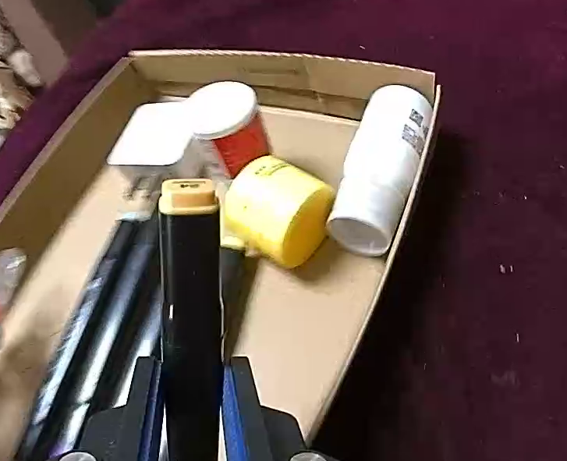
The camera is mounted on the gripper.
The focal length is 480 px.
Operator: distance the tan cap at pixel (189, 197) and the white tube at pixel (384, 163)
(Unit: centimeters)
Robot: My estimate is 11.2 cm.
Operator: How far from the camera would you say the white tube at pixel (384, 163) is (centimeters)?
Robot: Roughly 19.2 cm from the viewpoint.
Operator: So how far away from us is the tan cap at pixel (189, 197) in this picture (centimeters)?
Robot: Maybe 10.1 cm.
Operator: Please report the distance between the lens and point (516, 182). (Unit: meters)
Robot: Maybe 0.210 m.
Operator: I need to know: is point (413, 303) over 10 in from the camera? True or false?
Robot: false
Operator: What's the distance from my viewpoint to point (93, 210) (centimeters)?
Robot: Depth: 26.1 cm.
